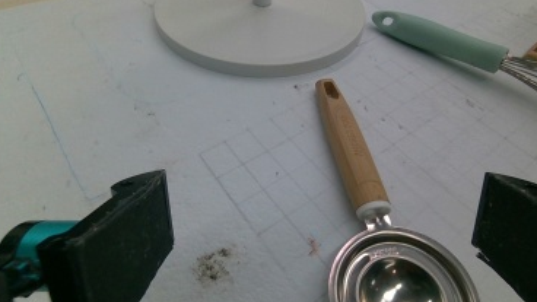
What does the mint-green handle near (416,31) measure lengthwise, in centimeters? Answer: 12.7cm.
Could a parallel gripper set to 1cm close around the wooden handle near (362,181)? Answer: No.
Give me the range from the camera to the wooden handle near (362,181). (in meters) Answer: 0.186m.
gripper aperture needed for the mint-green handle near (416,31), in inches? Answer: 0.9in.
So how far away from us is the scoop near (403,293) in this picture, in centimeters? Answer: 15.9cm.
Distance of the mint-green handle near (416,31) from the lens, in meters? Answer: 0.293m.
